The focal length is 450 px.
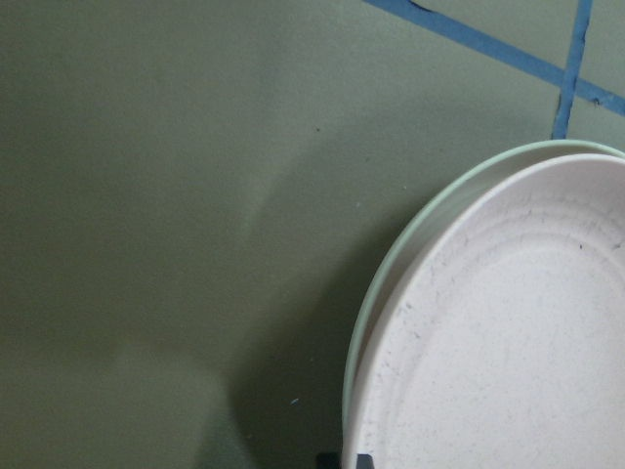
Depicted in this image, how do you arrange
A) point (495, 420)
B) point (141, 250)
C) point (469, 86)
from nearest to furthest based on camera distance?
1. point (141, 250)
2. point (495, 420)
3. point (469, 86)

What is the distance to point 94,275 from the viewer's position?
0.171 metres

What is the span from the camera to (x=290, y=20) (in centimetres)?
19.2

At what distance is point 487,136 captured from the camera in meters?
0.226

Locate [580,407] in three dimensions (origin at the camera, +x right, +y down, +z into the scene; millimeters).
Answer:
(129, 82, 217)

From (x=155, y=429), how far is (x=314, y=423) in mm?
67

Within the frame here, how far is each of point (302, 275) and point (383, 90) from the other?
0.300 feet

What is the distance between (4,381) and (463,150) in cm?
21.6

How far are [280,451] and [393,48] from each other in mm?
187

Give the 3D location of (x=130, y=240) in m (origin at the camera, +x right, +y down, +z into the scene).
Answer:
(-0.070, 0.001, 0.175)

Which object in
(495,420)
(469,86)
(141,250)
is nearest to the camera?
(141,250)

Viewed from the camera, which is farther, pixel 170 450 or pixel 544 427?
pixel 544 427

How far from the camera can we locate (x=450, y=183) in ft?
0.720

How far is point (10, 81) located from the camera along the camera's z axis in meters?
0.160

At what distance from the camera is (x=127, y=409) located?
0.582ft

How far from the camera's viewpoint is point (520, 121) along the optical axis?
0.763ft

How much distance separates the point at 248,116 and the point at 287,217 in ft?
0.147

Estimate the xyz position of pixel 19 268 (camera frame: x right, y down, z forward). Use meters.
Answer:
(-0.106, 0.011, 0.163)

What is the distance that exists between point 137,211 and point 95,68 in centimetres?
5.5

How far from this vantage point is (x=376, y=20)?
8.04 inches

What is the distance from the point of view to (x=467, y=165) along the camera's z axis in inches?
8.76

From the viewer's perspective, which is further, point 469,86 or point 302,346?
point 469,86

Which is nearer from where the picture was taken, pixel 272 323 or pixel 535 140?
pixel 272 323
